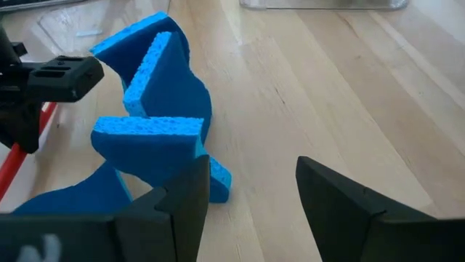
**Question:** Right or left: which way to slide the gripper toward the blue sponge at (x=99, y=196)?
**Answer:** left

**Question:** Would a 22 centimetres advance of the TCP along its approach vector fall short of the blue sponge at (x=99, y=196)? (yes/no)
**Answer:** no

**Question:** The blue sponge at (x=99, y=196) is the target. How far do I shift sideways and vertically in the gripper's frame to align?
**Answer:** left by 13.5 centimetres, down by 8.0 centimetres

